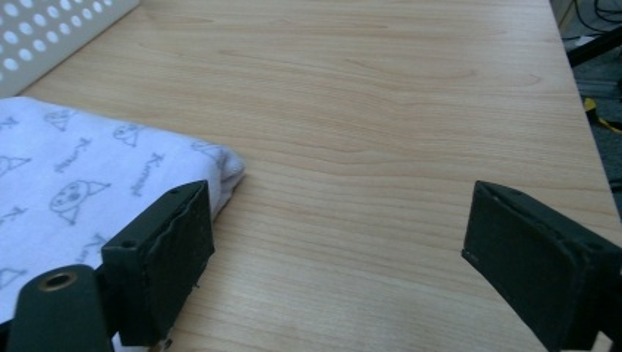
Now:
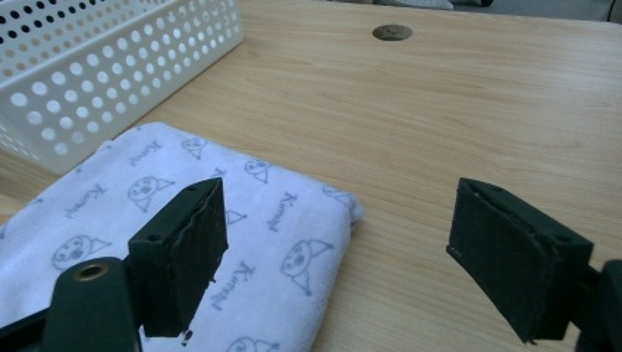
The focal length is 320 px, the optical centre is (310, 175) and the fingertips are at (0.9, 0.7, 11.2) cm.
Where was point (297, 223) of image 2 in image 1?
[160, 183]
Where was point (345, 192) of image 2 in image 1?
[215, 145]
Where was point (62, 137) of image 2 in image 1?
out of view
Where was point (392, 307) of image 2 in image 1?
[271, 259]
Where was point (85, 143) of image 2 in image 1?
out of view
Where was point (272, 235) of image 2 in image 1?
[134, 200]
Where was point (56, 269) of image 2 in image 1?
out of view
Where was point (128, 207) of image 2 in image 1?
out of view
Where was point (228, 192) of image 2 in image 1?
[92, 162]
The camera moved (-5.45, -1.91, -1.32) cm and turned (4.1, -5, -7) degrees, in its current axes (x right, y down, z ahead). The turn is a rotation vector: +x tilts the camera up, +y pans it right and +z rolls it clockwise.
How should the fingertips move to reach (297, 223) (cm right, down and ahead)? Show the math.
In image 1: (160, 183)
Lens distortion: small
Without the rotation = (160, 183) rotated by (-4.1, 5, 7) degrees = (191, 189)
Parallax in x = 191 − 297 = -106 px
Pixels from centre = 191 − 310 = -119 px
Depth = (focal length × move right − pixels from centre × move ahead) ÷ parallax = (320 × (-5.45) − (-119) × (-1.32)) ÷ (-106) = (-1744 − 157.08) ÷ (-106) = -1901.08 ÷ (-106) = 17.9 cm
Right of the camera = (x − centre x) × depth ÷ focal length = (297 − 310) × 17.9 ÷ 320 = -0.7 cm
Down from the camera = (y − centre y) × depth ÷ focal length = (223 − 175) × 17.9 ÷ 320 = 2.7 cm
Offset = (right, down, depth) − fingertips = (-0.7, 2.7, 17.9) − (0.9, 0.7, 11.2) = (-1.6, 2.0, 6.7) cm
Is that point where the fingertips would close? no
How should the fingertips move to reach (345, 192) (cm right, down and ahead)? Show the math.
In image 1: (215, 145)
Lens distortion: small
Without the rotation = (215, 145) rotated by (-4.1, 5, 7) degrees = (248, 159)
Parallax in x = 248 − 345 = -97 px
Pixels from centre = 248 − 310 = -62 px
Depth = (focal length × move right − pixels from centre × move ahead) ÷ parallax = (320 × (-5.45) − (-62) × (-1.32)) ÷ (-97) = (-1744 − 81.84) ÷ (-97) = -1825.84 ÷ (-97) = 18.8 cm
Right of the camera = (x − centre x) × depth ÷ focal length = (345 − 310) × 18.8 ÷ 320 = 2.1 cm
Down from the camera = (y − centre y) × depth ÷ focal length = (192 − 175) × 18.8 ÷ 320 = 1.0 cm
Offset = (right, down, depth) − fingertips = (2.1, 1.0, 18.8) − (0.9, 0.7, 11.2) = (1.2, 0.3, 7.6) cm
Is that point where the fingertips would close? no
